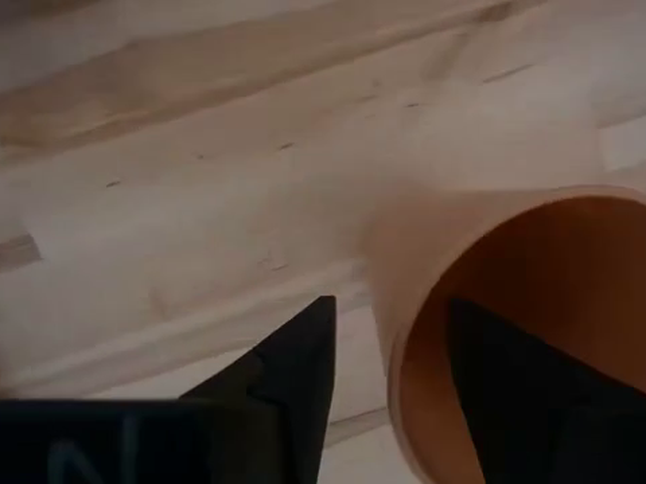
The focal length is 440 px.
Q1. I'm trying to figure out how much farther back the surface at column 109, row 374 is than the surface at column 74, row 36. Any idea? In inches, please. No need to be exact. Number only.
A1. 1

Q2. What's the distance to the surface at column 559, row 129 from the camera position? In inches, please. No need to be exact. Number only.
A2. 8

Q3. ok so the surface at column 521, row 425 and the surface at column 265, row 77, which one is further away from the camera in this shot
A3. surface at column 265, row 77

Q4. Give the 3D distance separating the surface at column 248, row 315 and the surface at column 109, row 374. In inches, please. No need to be exact. Number only.
A4. 3

Q5. How far does the surface at column 53, row 307 lie from the point of view of this shot? In inches, please. No need to be exact. Number only.
A5. 8

Q6. Quick one: depth of the surface at column 248, row 315? In inches, please. No need to be exact. Number only.
A6. 9

